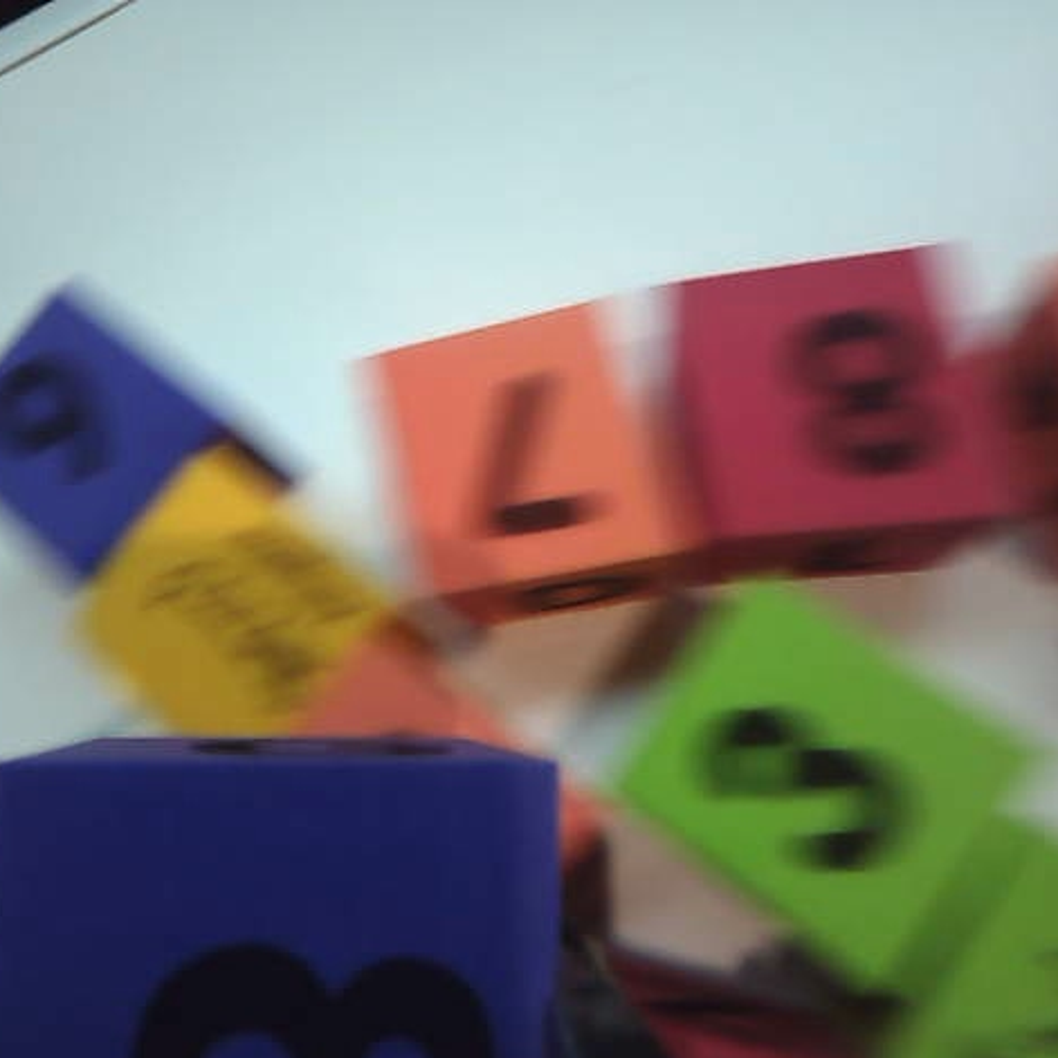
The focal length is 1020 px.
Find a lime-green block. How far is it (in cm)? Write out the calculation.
Position in the image: (838, 785)
Endpoints: (750, 892), (900, 667)
Apparent span = sqrt((900 - 750)**2 + (892 - 667)**2) = 270 px
Real span ~ 4.4 cm
Distance = focal length * real span / apparent span = 1020 * 4.4 / 270 = 16.6 cm
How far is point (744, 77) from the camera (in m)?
0.247
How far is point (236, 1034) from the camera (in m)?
0.081
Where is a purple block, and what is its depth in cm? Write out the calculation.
Position in the image: (75, 427)
Endpoints: (21, 517), (151, 366)
Apparent span = sqrt((151 - 21)**2 + (517 - 366)**2) = 199 px
Real span ~ 4.1 cm
Distance = focal length * real span / apparent span = 1020 * 4.1 / 199 = 21.0 cm
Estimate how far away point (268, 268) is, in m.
0.265
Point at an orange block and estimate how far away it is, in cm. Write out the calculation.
Position in the image: (537, 511)
Endpoints: (403, 501), (654, 438)
Apparent span = sqrt((654 - 403)**2 + (501 - 438)**2) = 259 px
Real span ~ 4.7 cm
Distance = focal length * real span / apparent span = 1020 * 4.7 / 259 = 18.5 cm
